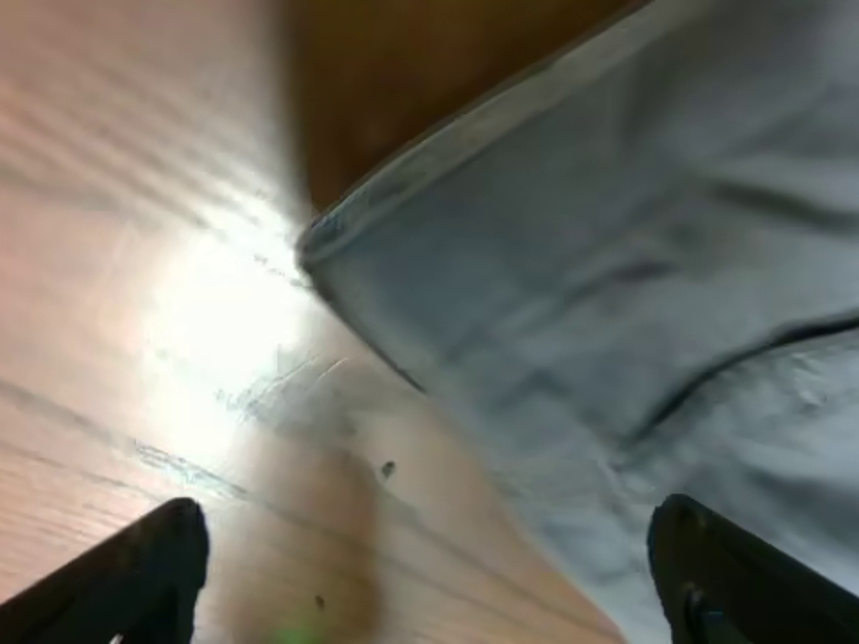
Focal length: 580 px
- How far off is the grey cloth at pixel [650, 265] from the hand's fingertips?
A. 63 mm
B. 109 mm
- B. 109 mm
